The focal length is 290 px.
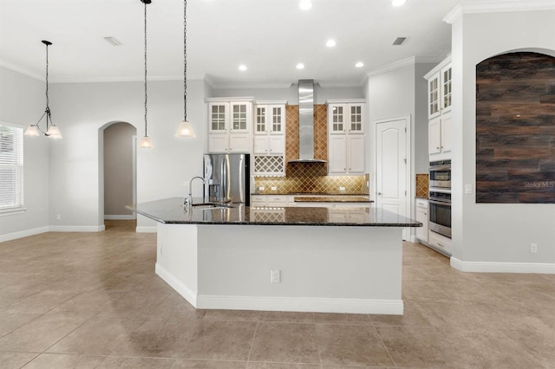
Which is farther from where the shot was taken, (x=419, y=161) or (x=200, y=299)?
(x=419, y=161)

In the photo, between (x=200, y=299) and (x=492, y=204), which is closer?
(x=200, y=299)

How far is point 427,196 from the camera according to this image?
517cm

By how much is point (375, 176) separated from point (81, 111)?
649 centimetres

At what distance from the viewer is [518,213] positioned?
3.71m

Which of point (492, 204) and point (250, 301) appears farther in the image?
point (492, 204)

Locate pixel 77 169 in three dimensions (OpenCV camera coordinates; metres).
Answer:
(-4.43, -0.34, 6.45)

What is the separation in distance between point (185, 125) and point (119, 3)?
1.77m

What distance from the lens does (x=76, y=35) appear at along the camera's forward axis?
4520 millimetres

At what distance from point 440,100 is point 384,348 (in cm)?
392

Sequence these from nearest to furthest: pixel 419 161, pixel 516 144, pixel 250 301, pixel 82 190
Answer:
pixel 250 301, pixel 516 144, pixel 419 161, pixel 82 190

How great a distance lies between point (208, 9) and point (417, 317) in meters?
4.25

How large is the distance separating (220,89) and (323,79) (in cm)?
239

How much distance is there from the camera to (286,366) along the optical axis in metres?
1.90

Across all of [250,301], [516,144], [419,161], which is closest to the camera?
[250,301]

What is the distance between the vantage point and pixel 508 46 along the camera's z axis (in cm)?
371

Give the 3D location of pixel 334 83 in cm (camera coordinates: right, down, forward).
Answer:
(131, -233, 671)

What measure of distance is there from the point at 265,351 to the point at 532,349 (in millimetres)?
1920

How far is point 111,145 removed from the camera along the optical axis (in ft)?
28.0

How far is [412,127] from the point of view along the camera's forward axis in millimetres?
5355

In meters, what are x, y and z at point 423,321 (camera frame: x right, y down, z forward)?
(1.25, 1.18, 2.49)

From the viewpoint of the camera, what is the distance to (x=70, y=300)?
2.93 meters

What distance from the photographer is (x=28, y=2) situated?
12.0ft
